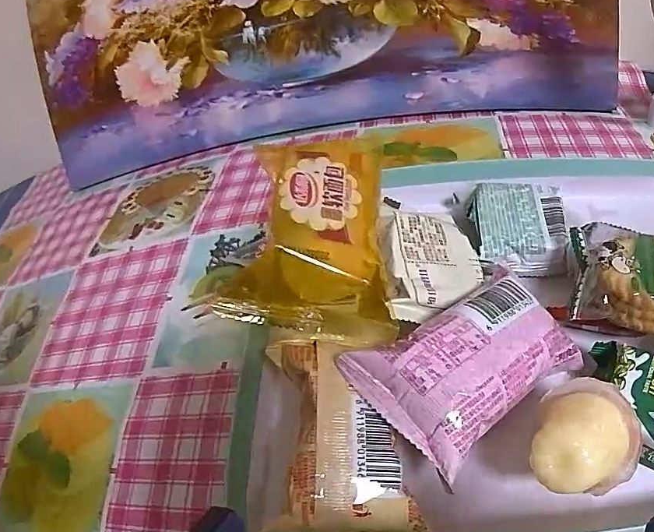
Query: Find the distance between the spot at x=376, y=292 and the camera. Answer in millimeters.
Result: Roughly 198 mm.
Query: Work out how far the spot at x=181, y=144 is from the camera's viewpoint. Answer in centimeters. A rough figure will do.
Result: Around 48 cm.
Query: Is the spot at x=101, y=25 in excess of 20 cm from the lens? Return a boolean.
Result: true
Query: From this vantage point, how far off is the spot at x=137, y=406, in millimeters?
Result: The camera is 269 mm from the spot at x=137, y=406.
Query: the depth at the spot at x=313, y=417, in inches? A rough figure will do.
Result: I'd say 7 in.
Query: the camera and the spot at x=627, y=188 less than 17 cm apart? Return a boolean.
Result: false
